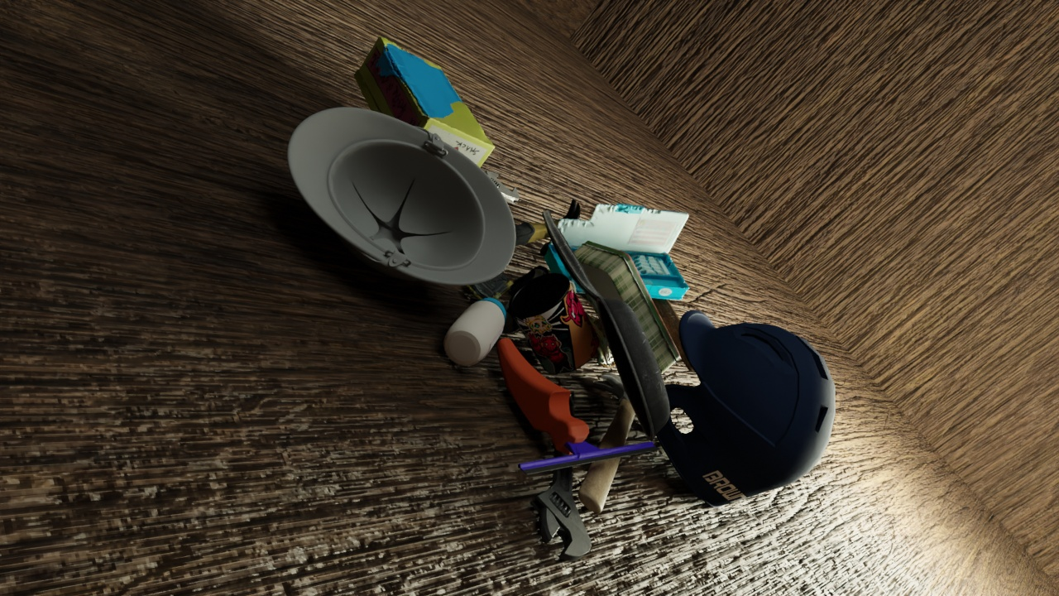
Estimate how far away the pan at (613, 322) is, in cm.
97.7
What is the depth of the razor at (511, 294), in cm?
102.2
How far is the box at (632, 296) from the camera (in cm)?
111.2
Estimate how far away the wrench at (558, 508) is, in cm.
83.0
